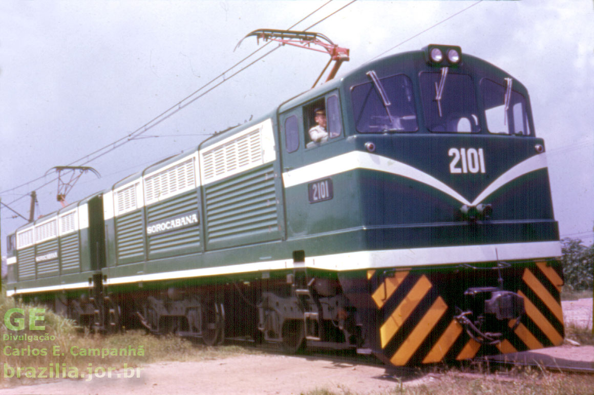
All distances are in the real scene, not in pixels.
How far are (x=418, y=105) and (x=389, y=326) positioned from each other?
2415 mm

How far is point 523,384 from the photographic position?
17.6 ft

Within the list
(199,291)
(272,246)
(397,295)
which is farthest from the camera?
(199,291)

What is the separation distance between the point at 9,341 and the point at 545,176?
310 inches

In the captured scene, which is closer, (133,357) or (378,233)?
(378,233)

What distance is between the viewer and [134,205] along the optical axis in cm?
1245

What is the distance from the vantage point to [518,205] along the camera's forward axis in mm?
6836

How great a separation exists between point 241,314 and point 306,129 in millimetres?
3875

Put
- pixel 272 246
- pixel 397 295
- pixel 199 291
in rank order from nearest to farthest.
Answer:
pixel 397 295 → pixel 272 246 → pixel 199 291

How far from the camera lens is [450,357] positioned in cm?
637

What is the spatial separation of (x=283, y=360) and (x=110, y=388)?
2.36 m

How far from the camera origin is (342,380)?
253 inches

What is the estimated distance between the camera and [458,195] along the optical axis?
21.4ft

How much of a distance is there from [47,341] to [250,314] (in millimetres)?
3078

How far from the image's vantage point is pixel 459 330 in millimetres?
6348

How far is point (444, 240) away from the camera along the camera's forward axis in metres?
6.39

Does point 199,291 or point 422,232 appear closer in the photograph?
point 422,232

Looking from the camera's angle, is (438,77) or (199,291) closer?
(438,77)

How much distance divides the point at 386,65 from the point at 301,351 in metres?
4.41

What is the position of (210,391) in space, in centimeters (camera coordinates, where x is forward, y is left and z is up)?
(628, 90, -202)

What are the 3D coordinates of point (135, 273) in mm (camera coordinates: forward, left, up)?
(12141, 3254, -1542)

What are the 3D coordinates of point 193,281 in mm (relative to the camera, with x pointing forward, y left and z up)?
(10133, 1743, -1408)

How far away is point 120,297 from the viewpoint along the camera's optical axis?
13594mm
